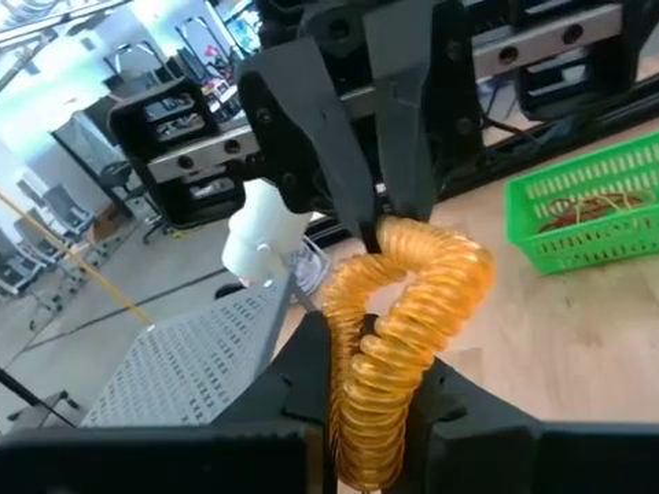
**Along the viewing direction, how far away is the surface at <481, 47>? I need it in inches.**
around 6.2 inches

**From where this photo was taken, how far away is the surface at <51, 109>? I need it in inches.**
around 179.0 inches

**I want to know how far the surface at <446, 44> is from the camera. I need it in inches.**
around 5.7 inches

